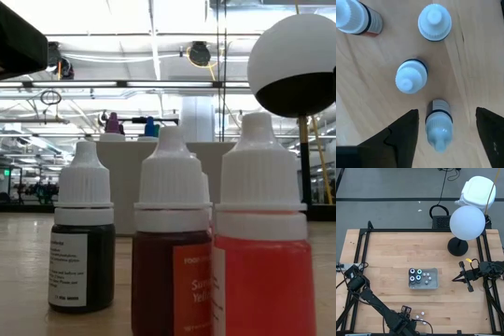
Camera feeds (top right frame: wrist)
<question>To get the tool pointing straight at the small food coloring bottles @ (411,76), which way do I go and by how much? In centimetres, please.</question>
<answer>2.0 centimeters left, 3.4 centimeters up</answer>
<question>Compute the depth of the small food coloring bottles @ (411,76) in camera coordinates. In centimetres, please.</question>
<answer>7.5 centimeters</answer>
